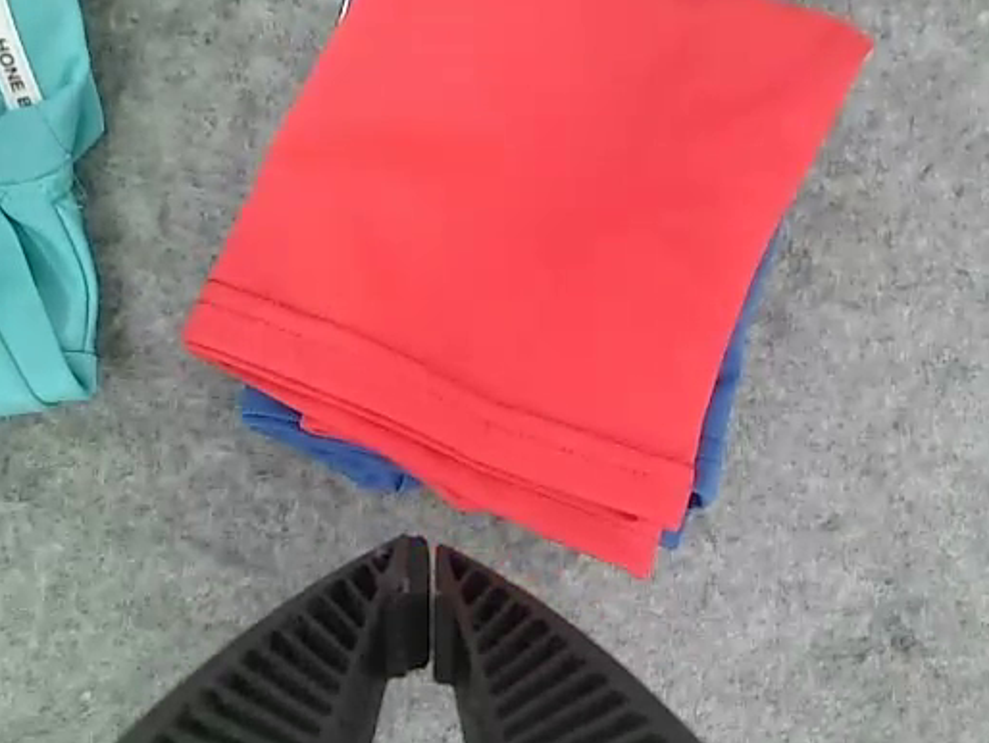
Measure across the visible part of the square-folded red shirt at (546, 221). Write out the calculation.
Real span ≈ 13.0 cm
Edges: (286, 118), (742, 300)
Span in the image = √((742 − 286)² + (300 − 118)²) = 491 px
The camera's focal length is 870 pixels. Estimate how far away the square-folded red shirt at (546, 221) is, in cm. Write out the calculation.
Depth = focal length × real span / span in the image = 870 × 13.0 / 491 = 23.0 cm
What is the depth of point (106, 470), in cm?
26.3
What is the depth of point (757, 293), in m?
0.251
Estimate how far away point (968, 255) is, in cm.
31.2
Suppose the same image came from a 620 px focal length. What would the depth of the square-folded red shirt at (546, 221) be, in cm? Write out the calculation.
Depth = focal length × real span / span in the image = 620 × 13.0 / 491 = 16.4 cm
